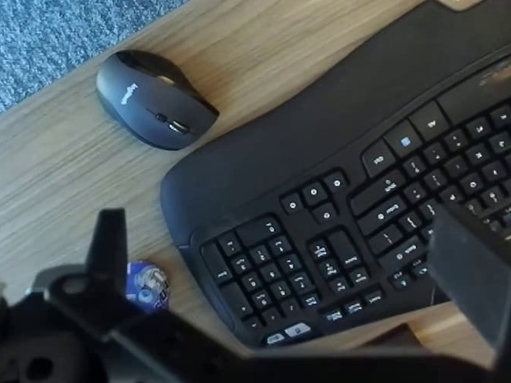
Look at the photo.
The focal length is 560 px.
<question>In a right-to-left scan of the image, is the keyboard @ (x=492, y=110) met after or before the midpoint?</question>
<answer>before</answer>
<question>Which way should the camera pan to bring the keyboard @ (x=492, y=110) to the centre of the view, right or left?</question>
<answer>right</answer>
